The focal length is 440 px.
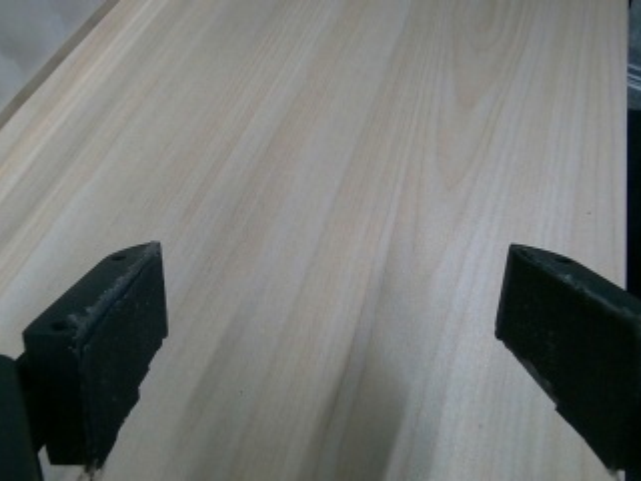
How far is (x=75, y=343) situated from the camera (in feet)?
0.191

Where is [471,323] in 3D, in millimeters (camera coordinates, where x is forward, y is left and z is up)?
(143, -48, -27)

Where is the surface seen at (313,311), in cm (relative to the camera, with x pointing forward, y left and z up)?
(13.7, 0.2, -2.2)

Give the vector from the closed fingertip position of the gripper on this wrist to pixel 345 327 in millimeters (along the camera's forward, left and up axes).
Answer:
(22, -5, -20)

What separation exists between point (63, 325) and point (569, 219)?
0.554 ft

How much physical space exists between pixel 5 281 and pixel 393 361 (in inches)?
4.76

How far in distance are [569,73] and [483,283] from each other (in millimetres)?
120

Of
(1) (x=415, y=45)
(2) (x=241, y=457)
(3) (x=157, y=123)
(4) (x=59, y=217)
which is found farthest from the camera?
(1) (x=415, y=45)

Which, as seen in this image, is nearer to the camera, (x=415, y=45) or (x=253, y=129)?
(x=253, y=129)

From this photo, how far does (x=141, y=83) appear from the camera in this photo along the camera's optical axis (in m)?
0.167

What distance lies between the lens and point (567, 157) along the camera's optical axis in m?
0.180

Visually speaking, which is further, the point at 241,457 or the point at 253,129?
the point at 253,129

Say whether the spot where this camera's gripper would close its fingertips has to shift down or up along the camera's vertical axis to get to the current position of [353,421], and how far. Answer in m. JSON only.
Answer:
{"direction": "down", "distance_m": 0.044}

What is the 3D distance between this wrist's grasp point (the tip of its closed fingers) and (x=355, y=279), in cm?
3.1

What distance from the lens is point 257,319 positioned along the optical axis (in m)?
0.133

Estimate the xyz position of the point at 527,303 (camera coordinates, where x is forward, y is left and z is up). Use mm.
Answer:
(88, -41, -12)

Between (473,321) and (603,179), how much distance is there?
87 mm

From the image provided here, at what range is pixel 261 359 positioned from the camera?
0.128 m

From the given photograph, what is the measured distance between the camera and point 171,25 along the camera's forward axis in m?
0.183

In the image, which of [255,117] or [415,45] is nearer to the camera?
[255,117]

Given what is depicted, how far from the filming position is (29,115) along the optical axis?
6.04 inches

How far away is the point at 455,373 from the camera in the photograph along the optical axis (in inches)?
5.30

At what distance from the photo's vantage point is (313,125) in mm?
169

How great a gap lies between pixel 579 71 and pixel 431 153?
93 mm

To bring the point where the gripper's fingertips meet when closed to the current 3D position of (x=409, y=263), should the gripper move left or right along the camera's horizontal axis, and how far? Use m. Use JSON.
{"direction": "right", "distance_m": 0.027}

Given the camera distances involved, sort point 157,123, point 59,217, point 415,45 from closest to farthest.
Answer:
point 59,217 → point 157,123 → point 415,45

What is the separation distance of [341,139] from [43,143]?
10.9 cm
